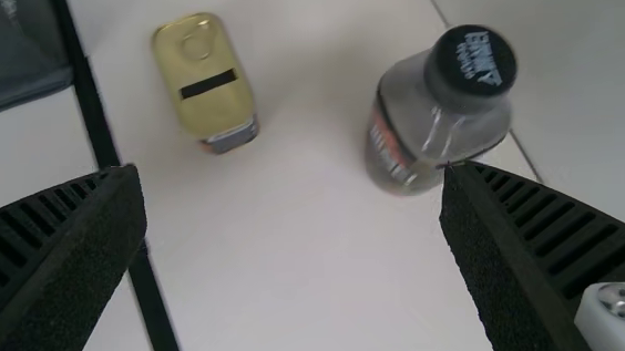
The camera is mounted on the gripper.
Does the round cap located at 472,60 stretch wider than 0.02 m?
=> yep
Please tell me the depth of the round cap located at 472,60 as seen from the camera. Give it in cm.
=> 18.7 cm
